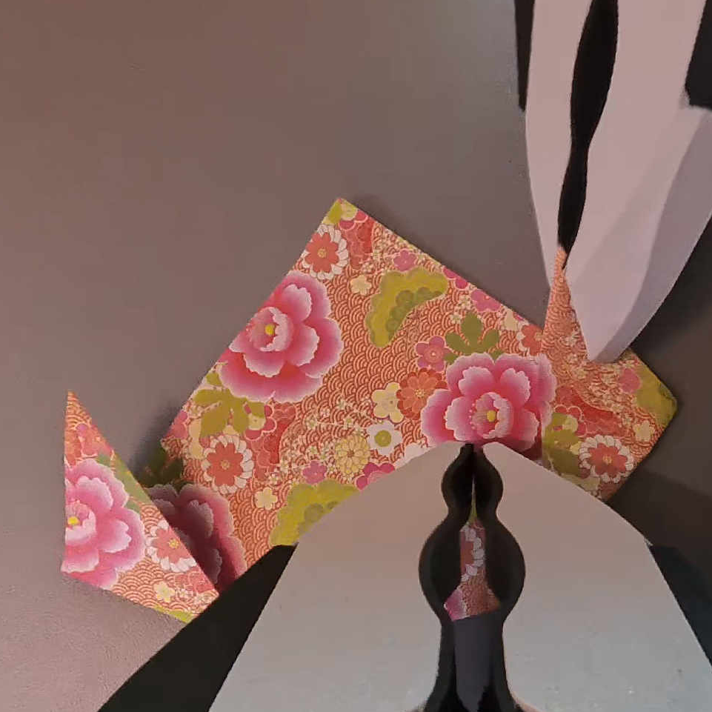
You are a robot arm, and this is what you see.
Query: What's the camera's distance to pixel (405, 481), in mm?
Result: 109 mm
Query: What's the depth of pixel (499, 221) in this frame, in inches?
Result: 6.4 in
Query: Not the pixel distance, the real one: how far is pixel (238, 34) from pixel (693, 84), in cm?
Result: 12.9 cm
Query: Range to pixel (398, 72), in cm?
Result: 18.0 cm
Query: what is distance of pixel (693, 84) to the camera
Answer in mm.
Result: 95 mm
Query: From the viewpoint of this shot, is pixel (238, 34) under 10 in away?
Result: yes
